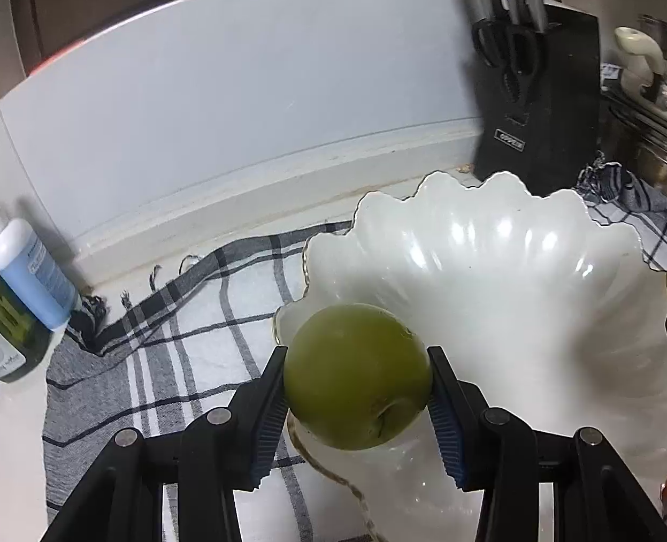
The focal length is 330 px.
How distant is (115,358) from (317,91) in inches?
12.41

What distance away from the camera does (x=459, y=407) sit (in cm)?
7.3

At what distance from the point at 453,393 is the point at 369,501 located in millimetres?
74

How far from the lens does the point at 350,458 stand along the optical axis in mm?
138

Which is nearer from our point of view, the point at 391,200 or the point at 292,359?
the point at 292,359

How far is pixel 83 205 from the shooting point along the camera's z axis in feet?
0.890

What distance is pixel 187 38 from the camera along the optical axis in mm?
213

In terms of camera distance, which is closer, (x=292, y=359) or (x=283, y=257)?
(x=292, y=359)

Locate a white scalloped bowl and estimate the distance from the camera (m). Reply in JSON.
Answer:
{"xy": [495, 250], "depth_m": 0.251}

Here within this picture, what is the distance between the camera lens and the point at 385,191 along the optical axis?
371mm

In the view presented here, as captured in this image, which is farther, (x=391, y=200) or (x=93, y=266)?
(x=93, y=266)

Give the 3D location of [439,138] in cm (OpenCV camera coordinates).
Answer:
(12.7, -16.1, 36.2)

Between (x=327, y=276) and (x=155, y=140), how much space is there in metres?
0.219

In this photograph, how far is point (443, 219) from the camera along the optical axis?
0.253 meters

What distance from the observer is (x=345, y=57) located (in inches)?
10.78

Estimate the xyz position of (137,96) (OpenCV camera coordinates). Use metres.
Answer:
(-0.182, -0.158, 0.230)

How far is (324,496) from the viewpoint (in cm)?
16.3

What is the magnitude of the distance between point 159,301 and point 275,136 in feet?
0.640

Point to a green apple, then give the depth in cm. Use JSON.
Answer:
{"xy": [353, 375], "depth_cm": 8.2}
